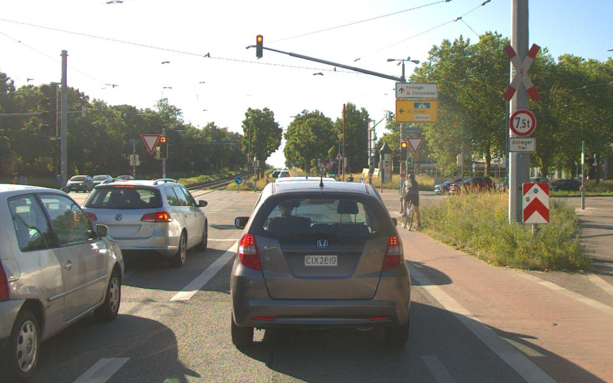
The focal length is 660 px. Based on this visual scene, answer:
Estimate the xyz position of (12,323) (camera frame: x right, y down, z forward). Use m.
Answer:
(-2.09, 0.89, 4.79)

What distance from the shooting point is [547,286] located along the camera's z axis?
9.80m

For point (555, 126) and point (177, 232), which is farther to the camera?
point (555, 126)

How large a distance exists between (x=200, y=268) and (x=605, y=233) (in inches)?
525

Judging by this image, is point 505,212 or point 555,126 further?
point 555,126

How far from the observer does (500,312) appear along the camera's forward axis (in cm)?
785

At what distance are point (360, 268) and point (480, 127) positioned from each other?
71.1 meters

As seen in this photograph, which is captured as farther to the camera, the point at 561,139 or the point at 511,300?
the point at 561,139

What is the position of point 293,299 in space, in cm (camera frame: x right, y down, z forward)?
(-12, 89, 573)

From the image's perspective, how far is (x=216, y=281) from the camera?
9948 mm

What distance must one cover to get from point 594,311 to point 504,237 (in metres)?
5.04

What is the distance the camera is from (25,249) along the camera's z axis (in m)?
5.25

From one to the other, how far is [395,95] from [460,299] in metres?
21.6

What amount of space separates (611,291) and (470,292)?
2.09m

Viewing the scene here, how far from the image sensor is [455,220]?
643 inches

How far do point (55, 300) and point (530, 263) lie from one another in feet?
29.7

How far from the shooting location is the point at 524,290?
950 centimetres

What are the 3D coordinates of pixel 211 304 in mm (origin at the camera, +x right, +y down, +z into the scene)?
(-1184, 1338, 8273)

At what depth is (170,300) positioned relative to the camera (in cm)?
851

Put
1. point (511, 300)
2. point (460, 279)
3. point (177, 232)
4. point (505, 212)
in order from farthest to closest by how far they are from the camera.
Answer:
point (505, 212)
point (177, 232)
point (460, 279)
point (511, 300)

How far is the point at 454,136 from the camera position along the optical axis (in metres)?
74.8

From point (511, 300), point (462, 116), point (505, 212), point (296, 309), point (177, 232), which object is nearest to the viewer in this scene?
point (296, 309)

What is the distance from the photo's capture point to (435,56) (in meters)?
77.2
